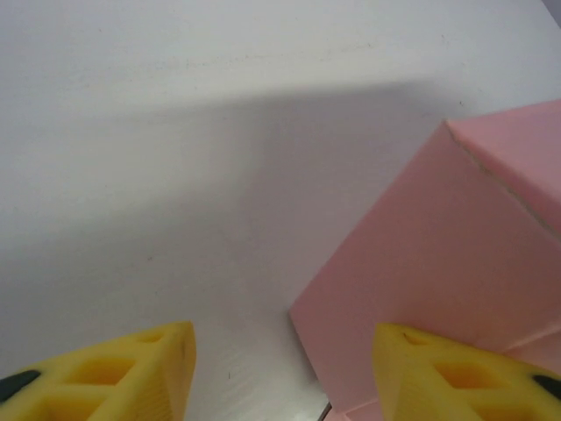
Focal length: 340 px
At what distance from the camera does the raised pink wall at pixel x=438, y=254 appear? No need to be exact. Roughly 3 inches.
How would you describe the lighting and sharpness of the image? Dim, with soft shadows and slight blur
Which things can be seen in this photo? Yellow gripper fingers, pink box-like object, pale surface
What's the camera depth reading for pixel x=125, y=40? No need to be exact. Roughly 6 inches.
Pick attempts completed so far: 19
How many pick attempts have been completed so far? 19 pick attempts have been completed so far.
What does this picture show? A pair of yellow gripper fingers is seen over a pale surface, with a pink box-like object on the right.
Give me the depth of pixel x=359, y=224. No need to be exact. Roughly 4 inches.
